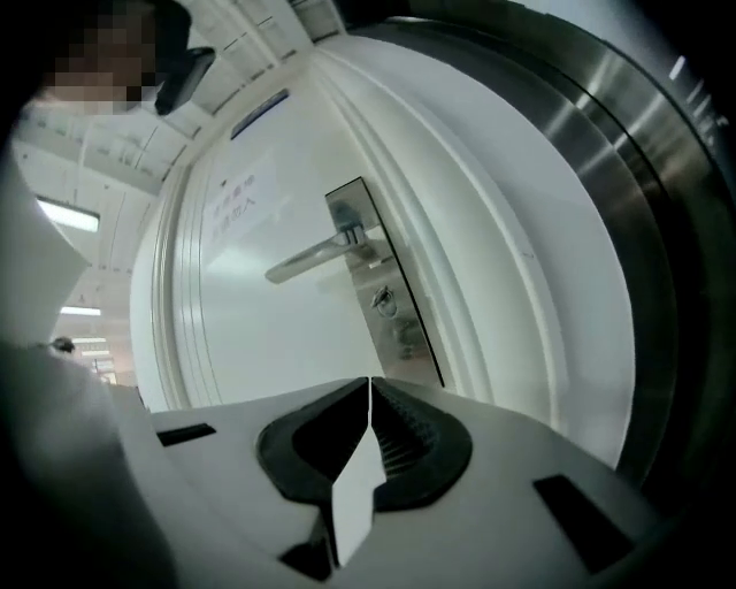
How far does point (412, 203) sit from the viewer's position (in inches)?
7.69

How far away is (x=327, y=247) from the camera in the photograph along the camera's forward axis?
18.3 cm

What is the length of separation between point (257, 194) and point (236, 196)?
3.82 inches

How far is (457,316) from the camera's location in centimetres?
17.3

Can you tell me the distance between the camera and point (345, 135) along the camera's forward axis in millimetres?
272

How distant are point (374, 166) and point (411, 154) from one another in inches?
2.17

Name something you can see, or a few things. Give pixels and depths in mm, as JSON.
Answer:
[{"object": "lever handle", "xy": [317, 259], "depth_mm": 191}, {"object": "steel lock plate", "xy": [378, 288], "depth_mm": 223}]

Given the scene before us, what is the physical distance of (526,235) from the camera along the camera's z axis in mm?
141

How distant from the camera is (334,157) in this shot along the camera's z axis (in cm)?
27.4

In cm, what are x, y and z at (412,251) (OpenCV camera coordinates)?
(4.9, -4.9, 19.6)

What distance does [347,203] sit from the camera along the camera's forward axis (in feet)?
0.824

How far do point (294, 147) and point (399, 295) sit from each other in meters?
0.404

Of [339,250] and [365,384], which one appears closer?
[365,384]

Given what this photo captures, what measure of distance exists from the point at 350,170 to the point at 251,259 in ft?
0.828

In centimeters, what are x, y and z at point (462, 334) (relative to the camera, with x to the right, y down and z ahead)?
(9.9, 4.4, 17.0)

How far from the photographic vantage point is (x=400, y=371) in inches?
8.22

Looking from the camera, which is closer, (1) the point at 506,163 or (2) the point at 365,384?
(2) the point at 365,384

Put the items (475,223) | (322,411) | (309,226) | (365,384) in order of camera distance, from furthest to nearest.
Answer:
1. (309,226)
2. (475,223)
3. (365,384)
4. (322,411)
